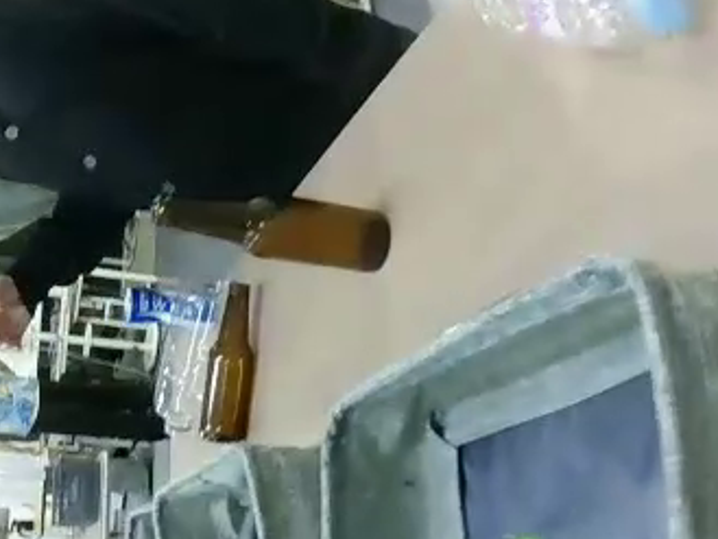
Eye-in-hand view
**Question:** what is distance of the surface at (500, 230) to the camera
**Answer:** 51.8 centimeters

**Question:** what is distance of the surface at (686, 457) to the camera
**Answer:** 26.0 centimeters

**Question:** what is distance of the surface at (664, 398) to the camera
**Answer:** 26.9 centimeters

**Question:** what is distance of the surface at (140, 404) to the camera
**Answer:** 465.1 centimeters

**Question:** what is distance of the surface at (585, 280) to the camera
**Answer:** 31.9 centimeters

**Question:** what is distance of the surface at (380, 496) to the camera
**Answer:** 51.3 centimeters

**Question:** Estimate the camera's range to the surface at (579, 284).
**Answer:** 32.5 centimeters

